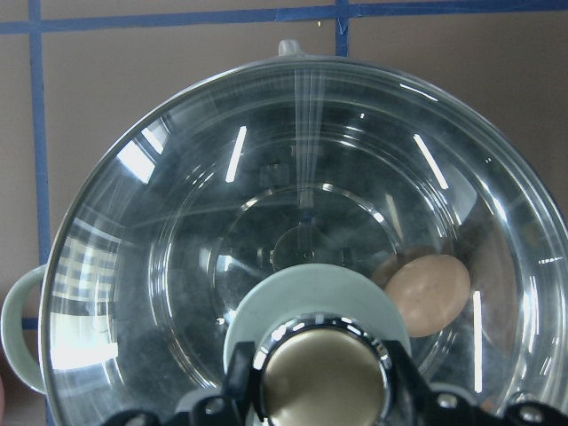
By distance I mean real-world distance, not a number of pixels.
range the point at (374, 316) to the point at (338, 341)	3 cm.
the point at (325, 301) depth from viewpoint	15 cm.
farther item, the point at (338, 341) vs the point at (51, 224)	The point at (51, 224).
depth of the point at (374, 316)	15 cm.
